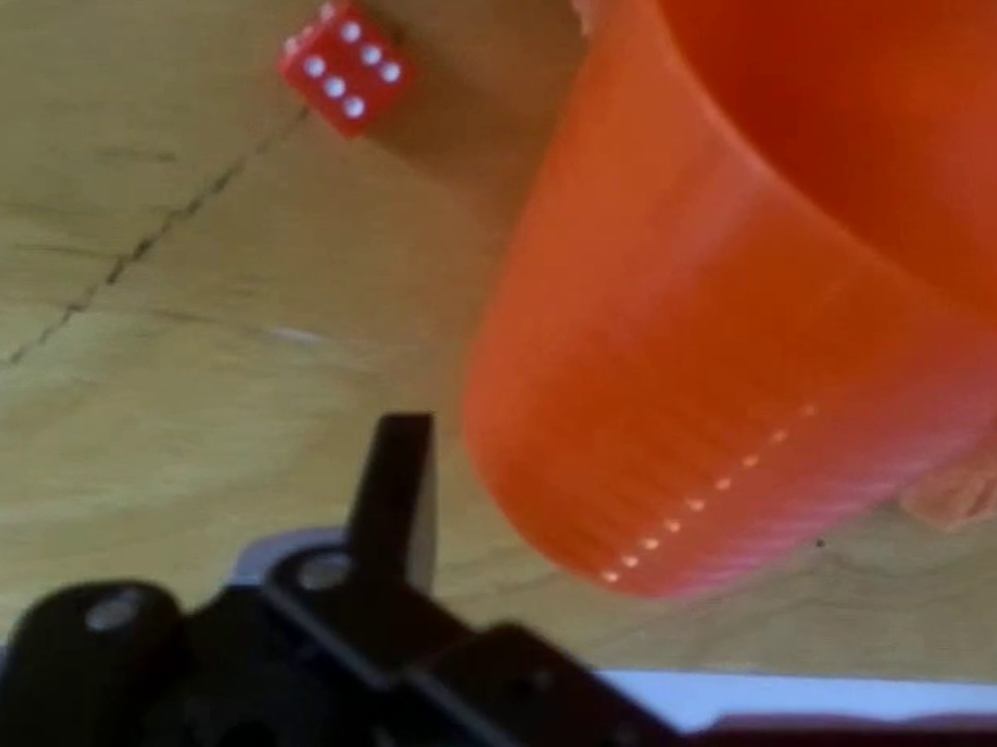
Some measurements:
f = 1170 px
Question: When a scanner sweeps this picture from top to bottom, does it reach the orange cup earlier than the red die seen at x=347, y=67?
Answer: No

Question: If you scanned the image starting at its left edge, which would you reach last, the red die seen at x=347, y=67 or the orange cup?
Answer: The orange cup

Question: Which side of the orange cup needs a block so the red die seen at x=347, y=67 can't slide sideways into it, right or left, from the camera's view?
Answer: Left

